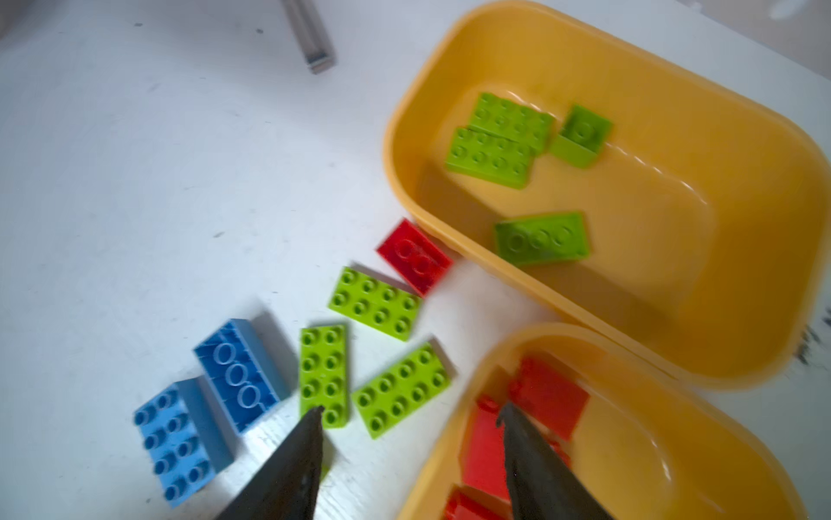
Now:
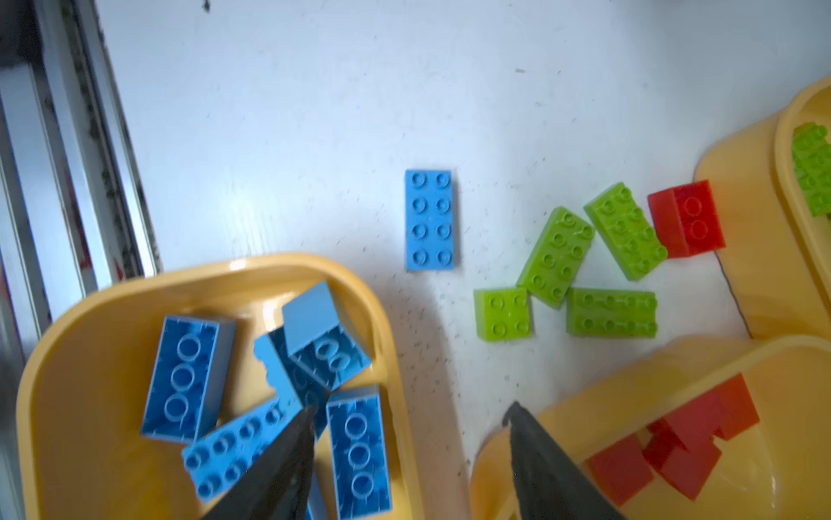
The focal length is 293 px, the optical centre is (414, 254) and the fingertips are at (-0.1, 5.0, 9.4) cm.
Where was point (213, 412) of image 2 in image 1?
out of view
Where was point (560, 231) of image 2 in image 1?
[309, 353]
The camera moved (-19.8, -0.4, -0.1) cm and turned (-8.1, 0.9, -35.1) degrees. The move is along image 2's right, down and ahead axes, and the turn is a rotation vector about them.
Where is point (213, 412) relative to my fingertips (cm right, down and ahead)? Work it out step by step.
In image 1: out of view, so can't triangulate
Estimated depth ≈ 17.9 cm
Right of the camera ≈ -12.3 cm
Down from the camera ≈ 9.0 cm
Offset = (right, down, depth) - fingertips = (-12.3, 9.0, 17.9) - (-0.1, 5.0, 9.4) = (-12.2, 4.0, 8.5) cm
Between the fingers? no
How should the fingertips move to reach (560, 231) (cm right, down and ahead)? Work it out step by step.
In image 1: (309, 353)
Lens distortion: small
Without the rotation = (309, 353) rotated by (8.1, -0.9, 35.1) degrees = (281, 234)
Disparity in x = 281 - 560 = -279 px
Pixels from centre = 281 - 414 = -133 px
Depth = (focal length * move right - pixels from centre * move ahead) / disparity = (293 * (-19.8) - (-133) * (-0.1)) / (-279) = (-5801.4 - 13.3) / (-279) = -5814.7 / (-279) = 20.8 cm
Right of the camera = (x - centre x) * depth / focal length = (560 - 414) * 20.8 / 293 = 10.4 cm
Down from the camera = (y - centre y) * depth / focal length = (231 - 254) * 20.8 / 293 = -1.6 cm
Offset = (right, down, depth) - fingertips = (10.4, -1.6, 20.8) - (-0.1, 5.0, 9.4) = (10.5, -6.6, 11.4) cm
Between the fingers? no
